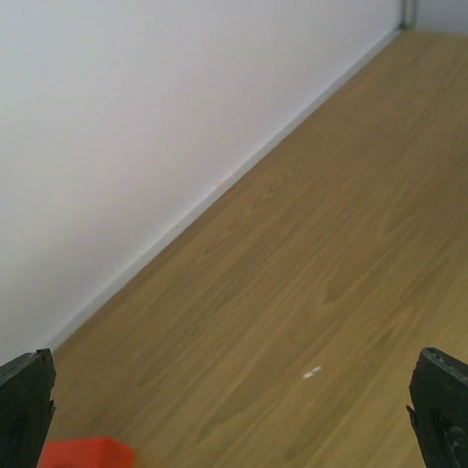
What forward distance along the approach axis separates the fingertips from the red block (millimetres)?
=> I'd say 138 mm.
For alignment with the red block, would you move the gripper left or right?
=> Pretty sure it's left.
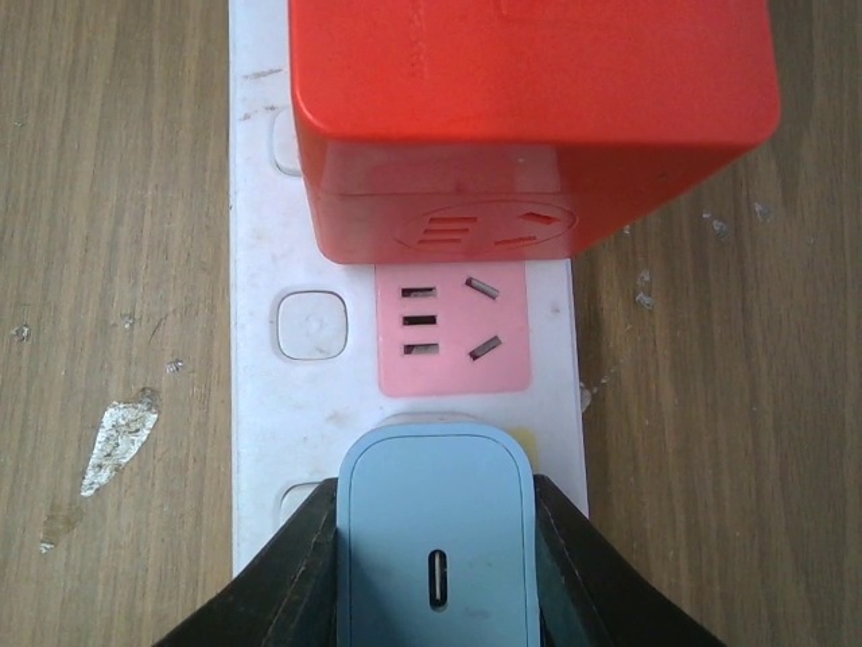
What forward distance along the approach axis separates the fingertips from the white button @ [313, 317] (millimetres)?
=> I'd say 33 mm.
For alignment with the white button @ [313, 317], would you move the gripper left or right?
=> Pretty sure it's left.
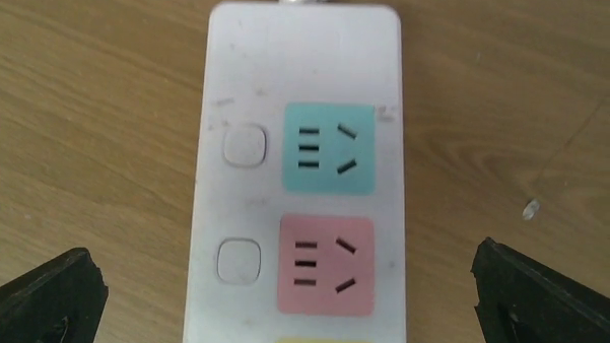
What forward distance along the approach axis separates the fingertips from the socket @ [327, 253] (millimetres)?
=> I'd say 36 mm.
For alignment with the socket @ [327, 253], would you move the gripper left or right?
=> Pretty sure it's right.
